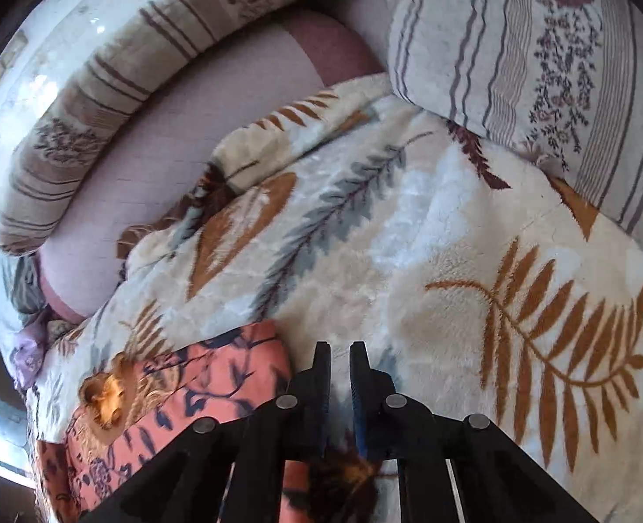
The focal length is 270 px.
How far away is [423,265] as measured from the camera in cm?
15.3

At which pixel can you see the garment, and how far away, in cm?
(190, 381), 17.6 cm

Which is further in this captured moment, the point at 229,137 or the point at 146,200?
the point at 146,200

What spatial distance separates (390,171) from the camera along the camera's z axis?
230 millimetres

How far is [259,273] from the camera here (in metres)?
0.229

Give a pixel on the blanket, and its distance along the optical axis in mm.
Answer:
(418, 254), 162 mm

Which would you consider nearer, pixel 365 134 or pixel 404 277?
pixel 404 277

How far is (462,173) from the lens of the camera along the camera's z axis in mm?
186

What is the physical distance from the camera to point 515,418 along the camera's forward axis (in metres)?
0.096

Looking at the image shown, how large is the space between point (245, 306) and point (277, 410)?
15.2 cm

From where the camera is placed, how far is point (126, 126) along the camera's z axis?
0.279 metres

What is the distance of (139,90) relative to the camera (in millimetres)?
230

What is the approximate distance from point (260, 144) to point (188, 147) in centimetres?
11.6

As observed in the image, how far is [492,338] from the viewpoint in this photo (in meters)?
0.122

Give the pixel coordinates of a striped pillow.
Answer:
[549, 78]

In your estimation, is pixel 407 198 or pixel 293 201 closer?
pixel 407 198

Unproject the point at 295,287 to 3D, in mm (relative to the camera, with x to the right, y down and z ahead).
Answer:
(-19, 20, 202)

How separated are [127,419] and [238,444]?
9.60 inches

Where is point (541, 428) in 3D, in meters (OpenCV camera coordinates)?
(0.115, 0.087, 0.085)

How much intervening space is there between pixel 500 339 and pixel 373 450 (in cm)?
10.4
